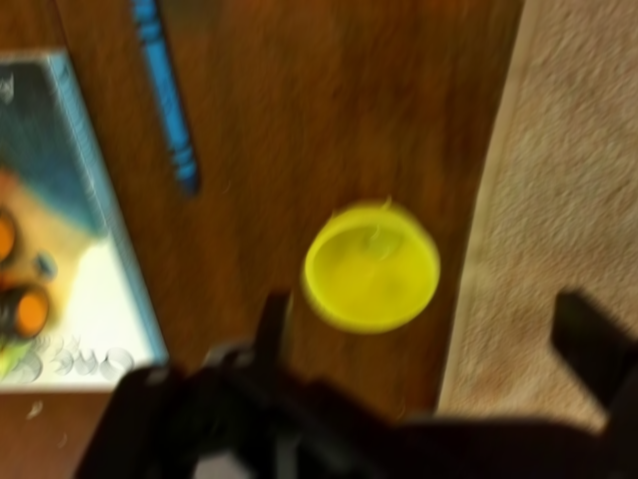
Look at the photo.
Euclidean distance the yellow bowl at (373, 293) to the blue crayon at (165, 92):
0.128 m
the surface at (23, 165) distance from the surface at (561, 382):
0.301 m
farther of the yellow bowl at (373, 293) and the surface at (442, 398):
The surface at (442, 398)
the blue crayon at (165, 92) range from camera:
0.208 m
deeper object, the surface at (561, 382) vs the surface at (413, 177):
The surface at (561, 382)
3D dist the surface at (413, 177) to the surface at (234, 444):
0.148 m
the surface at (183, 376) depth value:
0.111 m
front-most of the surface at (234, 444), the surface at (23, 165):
The surface at (234, 444)
